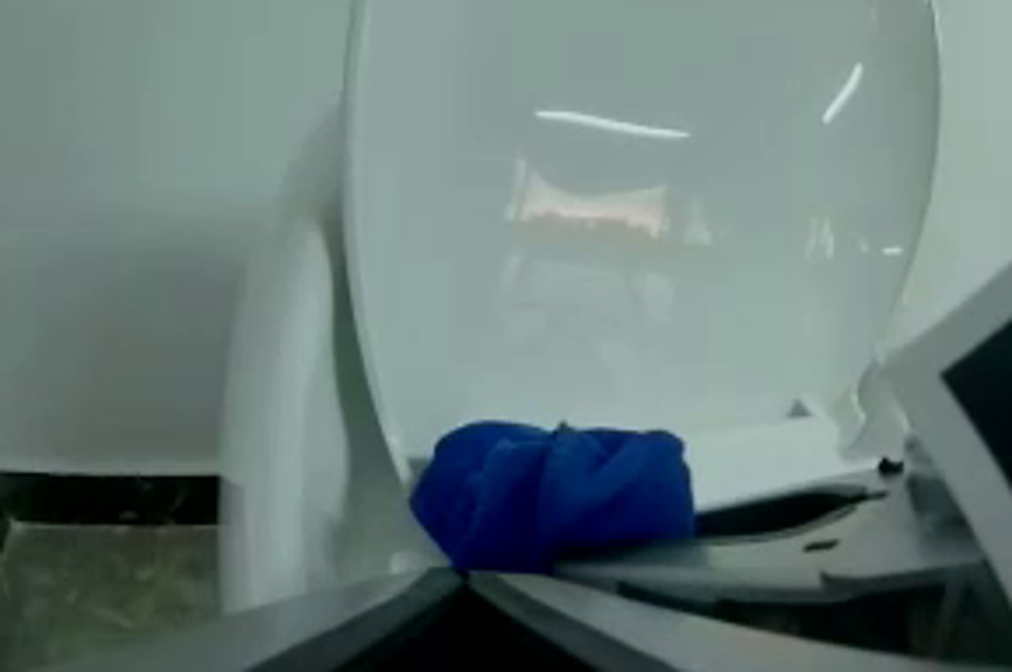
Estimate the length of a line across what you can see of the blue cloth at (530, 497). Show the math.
Real size: about 8.8 cm
Edge pixels: (411, 497), (691, 497)
Size in pixels = 691 - 411 = 280 px
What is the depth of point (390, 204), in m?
0.172
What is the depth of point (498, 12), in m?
0.172
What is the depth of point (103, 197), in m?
0.430
